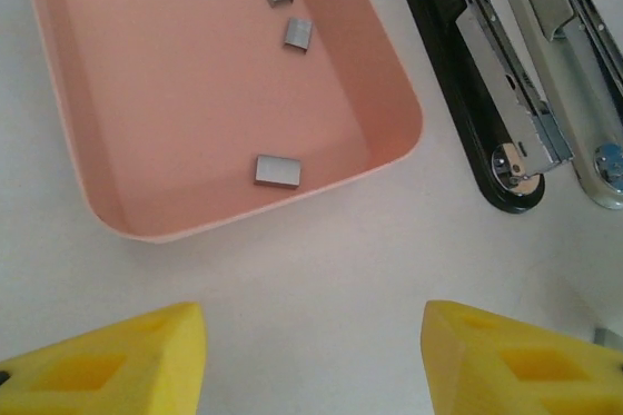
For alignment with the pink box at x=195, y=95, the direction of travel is left.
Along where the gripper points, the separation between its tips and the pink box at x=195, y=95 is 129 mm.
